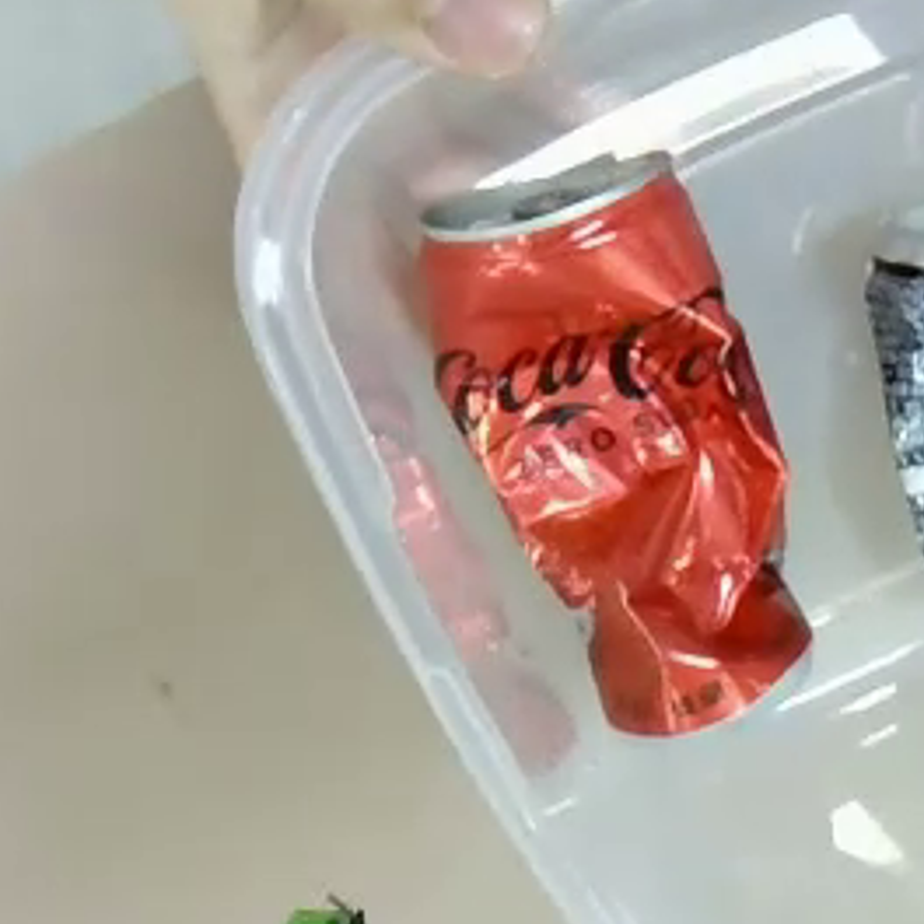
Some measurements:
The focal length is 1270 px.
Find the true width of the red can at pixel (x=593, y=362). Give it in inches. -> roughly 2.2 inches
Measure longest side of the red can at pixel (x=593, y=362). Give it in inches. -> roughly 4.4 inches
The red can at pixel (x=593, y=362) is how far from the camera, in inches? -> roughly 9.3 inches
